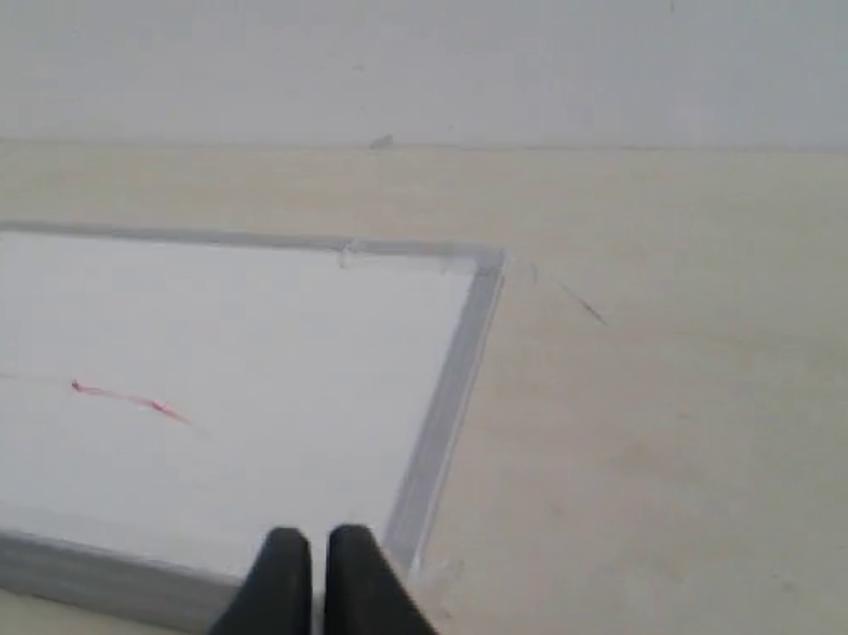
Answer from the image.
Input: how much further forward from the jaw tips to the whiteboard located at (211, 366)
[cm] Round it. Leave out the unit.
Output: 34
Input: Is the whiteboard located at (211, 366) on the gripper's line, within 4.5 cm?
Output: no
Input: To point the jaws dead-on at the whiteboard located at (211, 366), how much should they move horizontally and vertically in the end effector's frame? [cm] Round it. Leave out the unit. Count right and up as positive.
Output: -6, -9
